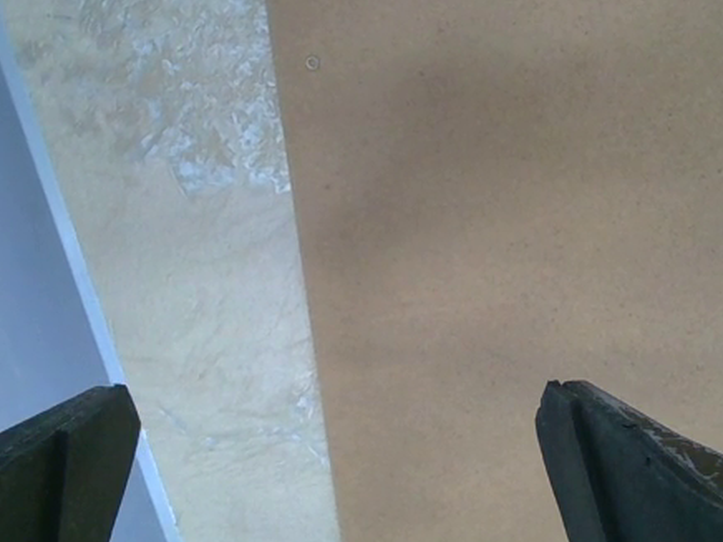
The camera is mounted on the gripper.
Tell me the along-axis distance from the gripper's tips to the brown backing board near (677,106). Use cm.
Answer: around 8.8 cm
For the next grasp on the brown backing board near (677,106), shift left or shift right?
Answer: right
